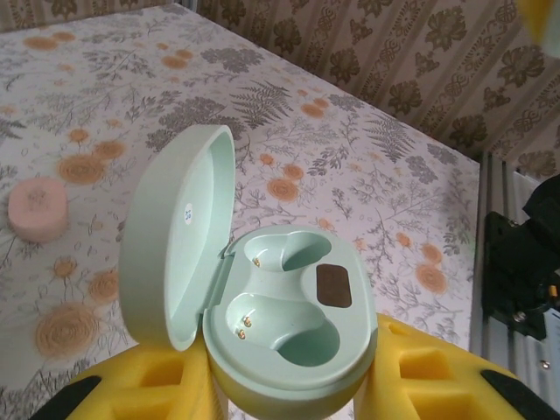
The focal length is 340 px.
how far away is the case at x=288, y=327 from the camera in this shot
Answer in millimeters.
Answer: 78 millimeters.
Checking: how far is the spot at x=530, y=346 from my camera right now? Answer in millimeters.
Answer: 368 millimeters.
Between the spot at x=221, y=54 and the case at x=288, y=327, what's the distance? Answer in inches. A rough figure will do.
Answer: 25 inches.
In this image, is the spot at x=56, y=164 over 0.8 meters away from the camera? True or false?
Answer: False.
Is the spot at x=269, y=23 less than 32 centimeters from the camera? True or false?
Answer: False.
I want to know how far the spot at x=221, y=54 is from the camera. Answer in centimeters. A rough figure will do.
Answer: 62 centimeters.
